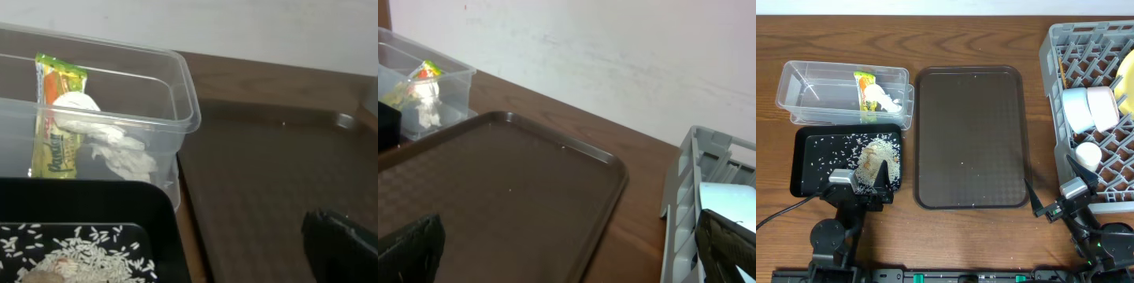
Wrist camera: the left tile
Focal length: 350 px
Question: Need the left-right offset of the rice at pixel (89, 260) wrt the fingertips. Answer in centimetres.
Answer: Left by 4.0 cm.

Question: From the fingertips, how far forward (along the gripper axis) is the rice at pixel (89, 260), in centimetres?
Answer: About 10.7 cm.

